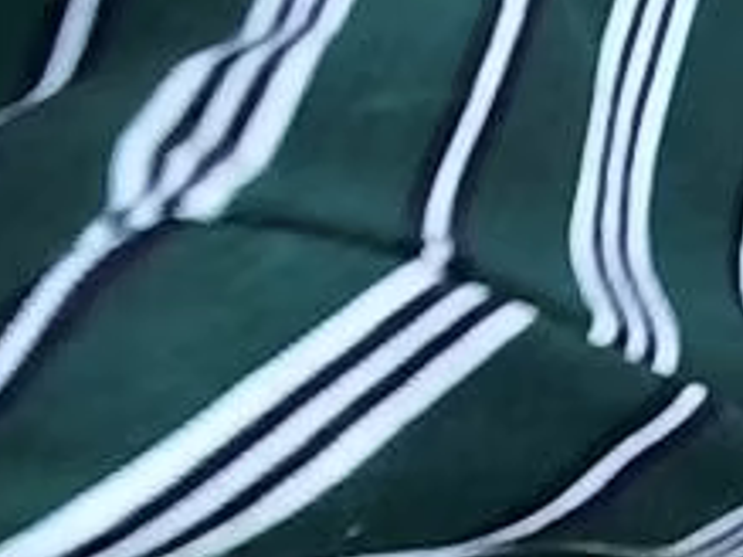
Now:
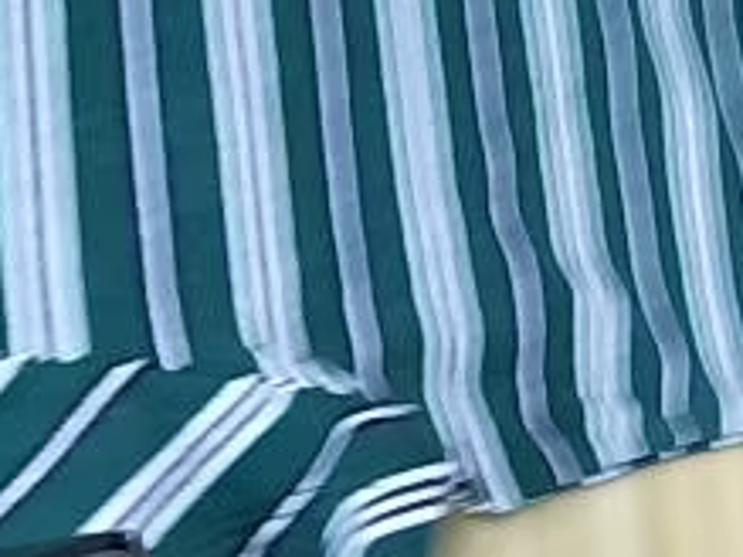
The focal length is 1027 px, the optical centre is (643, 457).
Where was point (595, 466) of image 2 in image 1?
out of view
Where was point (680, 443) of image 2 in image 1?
out of view
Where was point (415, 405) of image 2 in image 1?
out of view
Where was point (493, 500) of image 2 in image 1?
out of view
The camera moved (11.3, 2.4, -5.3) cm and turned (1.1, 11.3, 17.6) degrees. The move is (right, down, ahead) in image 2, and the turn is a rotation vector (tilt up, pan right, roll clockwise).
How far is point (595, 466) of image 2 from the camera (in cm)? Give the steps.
In image 1: out of view, so can't triangulate
Depth ≈ 22.4 cm
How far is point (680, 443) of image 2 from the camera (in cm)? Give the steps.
In image 1: out of view, so can't triangulate
Depth ≈ 23.7 cm
